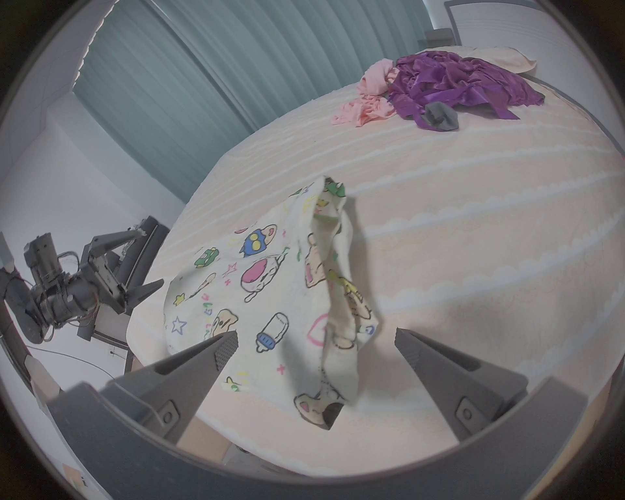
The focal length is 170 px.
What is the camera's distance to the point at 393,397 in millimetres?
90

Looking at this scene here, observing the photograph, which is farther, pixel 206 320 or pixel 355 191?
pixel 355 191

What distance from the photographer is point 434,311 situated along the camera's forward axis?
4.24 inches

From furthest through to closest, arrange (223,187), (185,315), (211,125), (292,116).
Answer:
(211,125), (292,116), (223,187), (185,315)

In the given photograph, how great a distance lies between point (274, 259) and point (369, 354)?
11.6 cm

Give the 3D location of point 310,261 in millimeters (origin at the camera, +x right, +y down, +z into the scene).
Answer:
(-1, 7, 114)

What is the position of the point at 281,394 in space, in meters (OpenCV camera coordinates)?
(-0.020, 0.093, 0.088)

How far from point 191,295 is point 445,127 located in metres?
0.460

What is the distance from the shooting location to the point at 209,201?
56.6cm

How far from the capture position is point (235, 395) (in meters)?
0.139

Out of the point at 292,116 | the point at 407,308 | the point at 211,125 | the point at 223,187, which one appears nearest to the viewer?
the point at 407,308

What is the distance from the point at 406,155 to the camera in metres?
0.208

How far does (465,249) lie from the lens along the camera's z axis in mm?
116

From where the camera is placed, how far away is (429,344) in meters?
0.063

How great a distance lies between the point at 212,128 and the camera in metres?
1.279

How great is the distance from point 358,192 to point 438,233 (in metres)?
0.114

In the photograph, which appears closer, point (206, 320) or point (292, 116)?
point (206, 320)

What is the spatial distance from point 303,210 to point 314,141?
13.55 inches

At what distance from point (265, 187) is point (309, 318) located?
0.331 metres

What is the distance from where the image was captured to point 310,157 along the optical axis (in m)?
0.337

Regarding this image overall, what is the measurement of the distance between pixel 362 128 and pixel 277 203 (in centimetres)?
25.4

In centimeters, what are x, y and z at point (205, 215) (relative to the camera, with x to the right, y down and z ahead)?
(-34.8, -11.6, 49.0)

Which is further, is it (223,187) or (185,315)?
(223,187)
